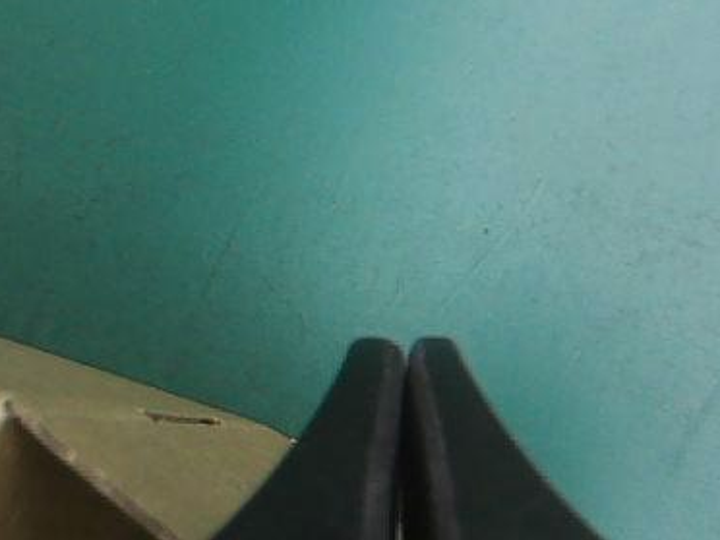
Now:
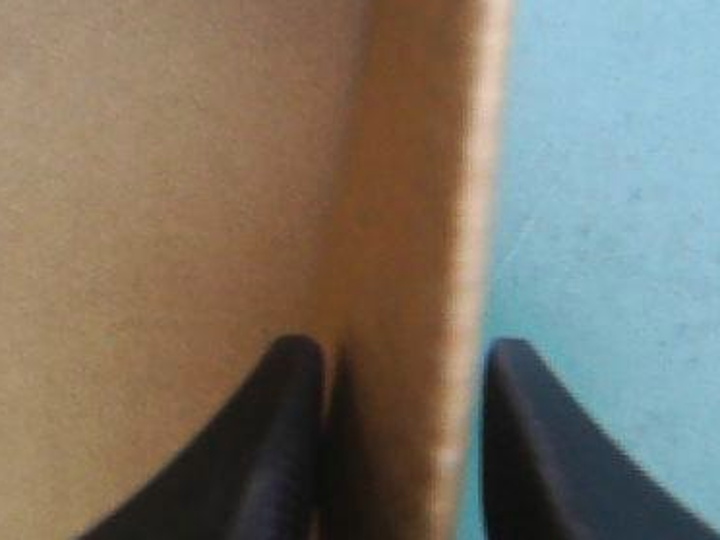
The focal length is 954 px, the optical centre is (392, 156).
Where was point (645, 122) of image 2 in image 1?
[620, 122]
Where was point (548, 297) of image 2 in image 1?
[554, 232]
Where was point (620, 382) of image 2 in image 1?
[600, 289]
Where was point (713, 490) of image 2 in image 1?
[662, 363]
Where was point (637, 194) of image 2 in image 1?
[614, 168]
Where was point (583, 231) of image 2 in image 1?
[577, 191]
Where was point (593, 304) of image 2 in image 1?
[583, 238]
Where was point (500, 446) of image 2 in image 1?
on the gripper
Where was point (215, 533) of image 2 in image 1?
on the gripper
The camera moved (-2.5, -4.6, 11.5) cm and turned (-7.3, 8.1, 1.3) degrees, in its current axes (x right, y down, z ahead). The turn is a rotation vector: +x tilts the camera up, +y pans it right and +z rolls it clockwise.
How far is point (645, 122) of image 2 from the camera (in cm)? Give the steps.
Match in image 1: (620, 122)
Lens distortion: small
Corrected for the turn = (620, 122) rotated by (7.3, -8.1, -1.3) degrees = (481, -3)
Parallax in x = 481 - 645 = -164 px
Pixels from centre = 481 - 392 = 89 px
Depth = (focal length * move right - pixels from centre * move ahead) / parallax = (954 * (-2.5) - 89 * 11.5) / (-164) = (-2385 - 1023.5) / (-164) = -3408.5 / (-164) = 20.8 cm
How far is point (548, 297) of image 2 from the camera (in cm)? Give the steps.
Match in image 1: (554, 232)
Lens distortion: small
Corrected for the turn = (554, 232) rotated by (7.3, -8.1, -1.3) degrees = (418, 108)
Parallax in y = 108 - 297 = -189 px
Pixels from centre = 108 - 156 = -48 px
Depth = (focal length * move down - pixels from centre * move ahead) / parallax = (954 * (-4.6) - (-48) * 11.5) / (-189) = (-4388.4 - (-552)) / (-189) = -3836.4 / (-189) = 20.3 cm
